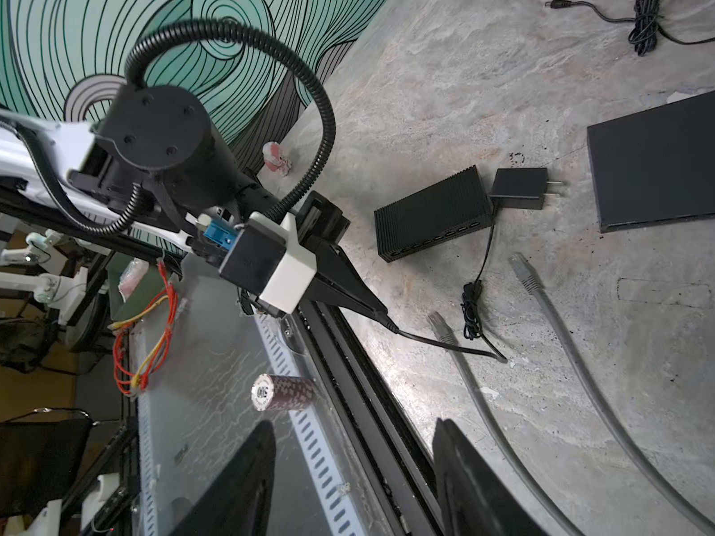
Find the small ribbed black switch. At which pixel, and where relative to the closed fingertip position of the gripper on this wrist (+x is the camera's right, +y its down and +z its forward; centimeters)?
(431, 213), offset (9.3, -11.1, 27.2)

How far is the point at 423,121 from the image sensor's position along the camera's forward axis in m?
0.46

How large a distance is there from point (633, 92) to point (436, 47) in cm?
29.1

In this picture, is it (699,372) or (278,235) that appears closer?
(278,235)

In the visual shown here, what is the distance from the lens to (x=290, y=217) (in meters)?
0.23

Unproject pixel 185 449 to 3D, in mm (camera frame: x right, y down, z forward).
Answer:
(-301, 296, 527)

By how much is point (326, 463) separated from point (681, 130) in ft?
1.54

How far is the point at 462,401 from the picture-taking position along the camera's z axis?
0.31 m

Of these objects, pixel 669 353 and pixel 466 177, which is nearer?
pixel 669 353

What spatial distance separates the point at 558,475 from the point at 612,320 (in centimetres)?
13.0

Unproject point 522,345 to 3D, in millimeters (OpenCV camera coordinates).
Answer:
(160, 70, 296)

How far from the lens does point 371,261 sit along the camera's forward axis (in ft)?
1.41

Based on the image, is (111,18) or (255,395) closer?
(255,395)

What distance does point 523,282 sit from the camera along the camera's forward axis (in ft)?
1.00

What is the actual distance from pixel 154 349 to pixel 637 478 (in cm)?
76.2

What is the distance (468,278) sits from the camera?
34.6 cm

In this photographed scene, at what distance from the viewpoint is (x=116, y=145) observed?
17.6cm

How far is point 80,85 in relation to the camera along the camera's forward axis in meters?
0.51
